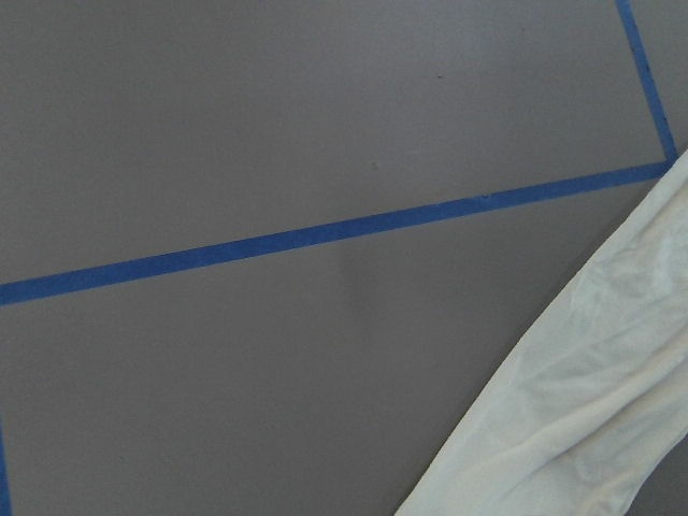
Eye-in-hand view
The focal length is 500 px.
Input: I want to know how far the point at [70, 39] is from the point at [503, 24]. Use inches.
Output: 10 inches
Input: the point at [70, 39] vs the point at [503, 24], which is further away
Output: That would be the point at [503, 24].
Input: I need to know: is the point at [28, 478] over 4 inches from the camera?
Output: Yep
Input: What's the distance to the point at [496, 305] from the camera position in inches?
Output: I'd estimate 11 inches.
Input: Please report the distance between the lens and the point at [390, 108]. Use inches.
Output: Its depth is about 11 inches.
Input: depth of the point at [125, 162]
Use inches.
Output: The depth is 10 inches.
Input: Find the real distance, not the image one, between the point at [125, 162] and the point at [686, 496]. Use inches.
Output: The distance is about 14 inches.
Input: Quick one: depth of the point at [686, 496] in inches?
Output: Looks like 11 inches.
